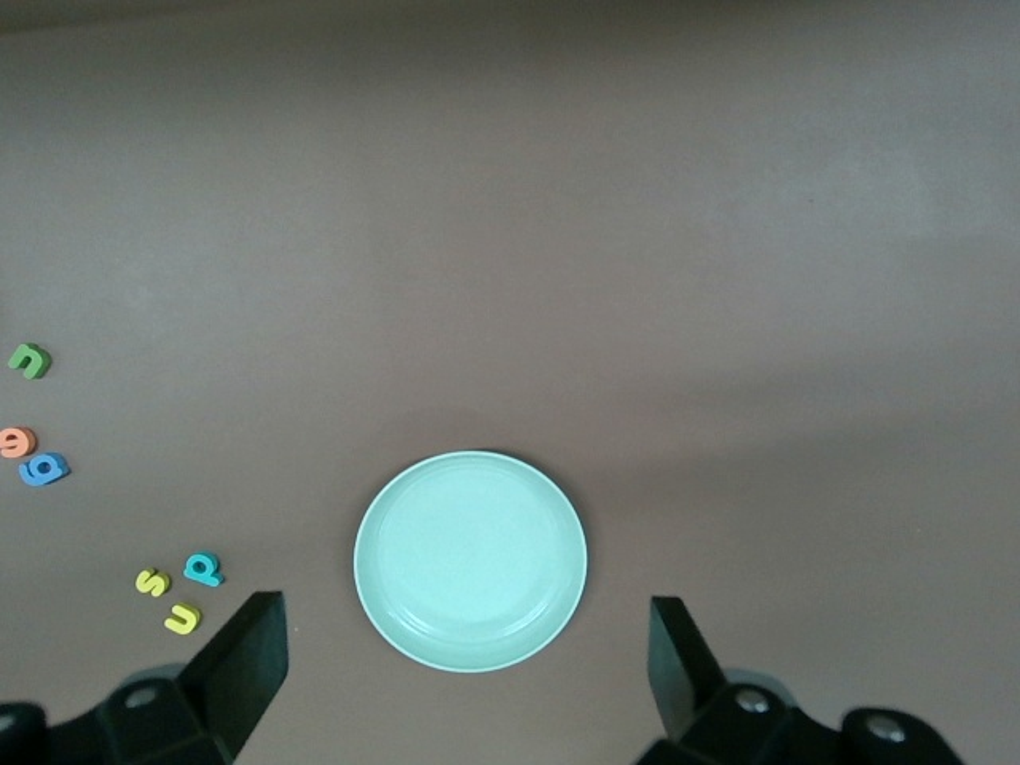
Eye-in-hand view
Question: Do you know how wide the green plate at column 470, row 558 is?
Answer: The true width of the green plate at column 470, row 558 is 19.8 centimeters.

